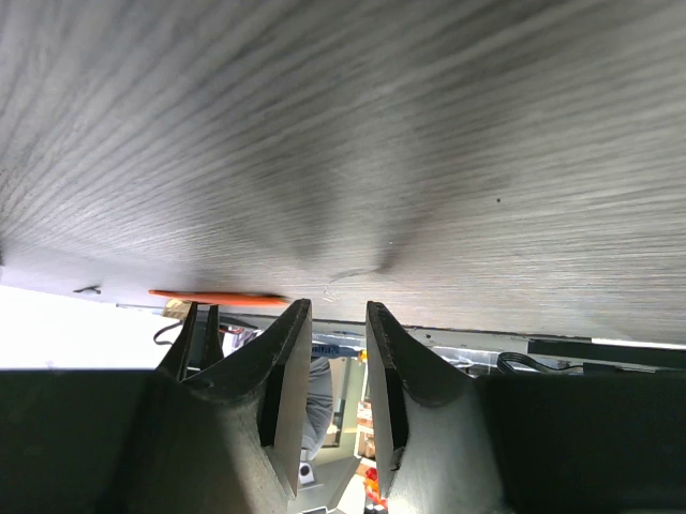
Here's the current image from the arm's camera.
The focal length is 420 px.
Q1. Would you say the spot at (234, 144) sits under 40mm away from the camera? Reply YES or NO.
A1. NO.

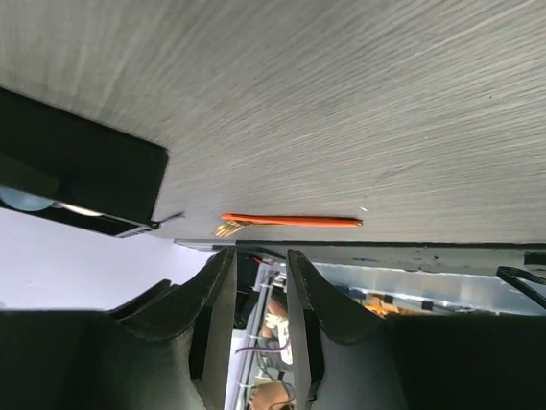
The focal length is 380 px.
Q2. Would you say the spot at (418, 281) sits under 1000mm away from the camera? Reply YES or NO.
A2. YES.

